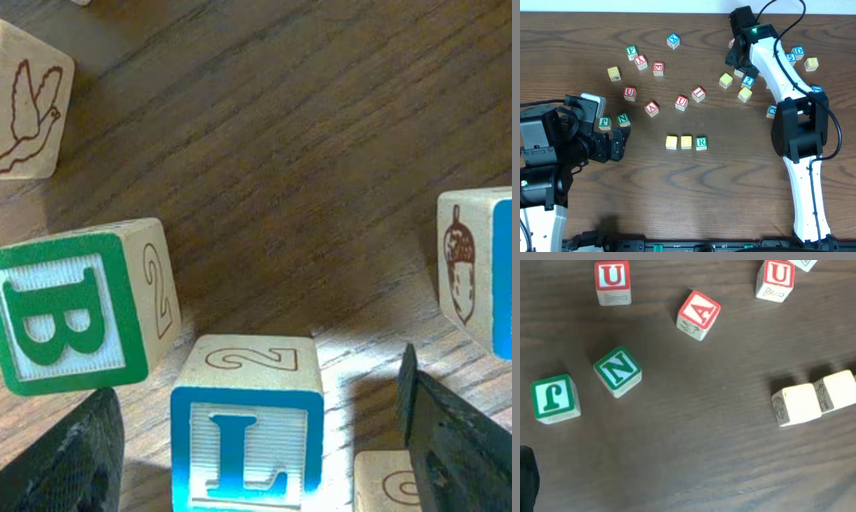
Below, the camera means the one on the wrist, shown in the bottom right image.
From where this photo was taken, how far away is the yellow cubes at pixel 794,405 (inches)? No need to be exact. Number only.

12

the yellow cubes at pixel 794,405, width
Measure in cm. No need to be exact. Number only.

4

